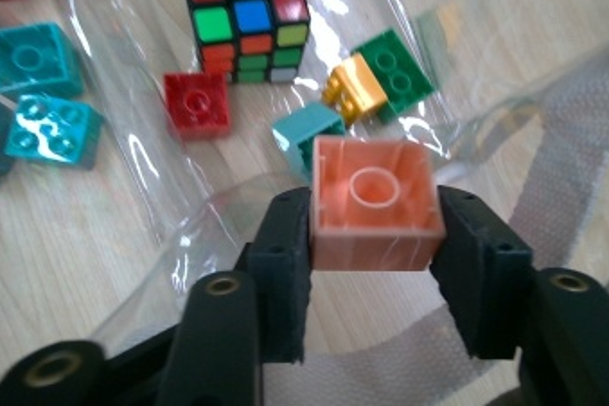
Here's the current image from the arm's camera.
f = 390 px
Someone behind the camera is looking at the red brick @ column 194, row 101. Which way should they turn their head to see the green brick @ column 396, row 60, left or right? right
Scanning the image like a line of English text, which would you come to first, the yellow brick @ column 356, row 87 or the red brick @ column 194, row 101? the red brick
